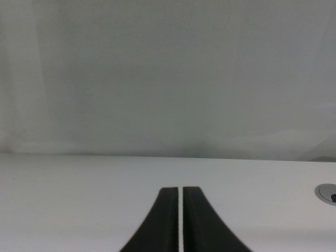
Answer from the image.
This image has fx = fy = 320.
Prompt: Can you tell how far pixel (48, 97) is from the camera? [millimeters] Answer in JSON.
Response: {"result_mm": 581}

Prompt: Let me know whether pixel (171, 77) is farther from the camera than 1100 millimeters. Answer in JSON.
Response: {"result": false}

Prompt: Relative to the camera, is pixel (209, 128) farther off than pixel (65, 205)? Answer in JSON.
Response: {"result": true}

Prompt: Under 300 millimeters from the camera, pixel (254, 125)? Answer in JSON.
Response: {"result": false}

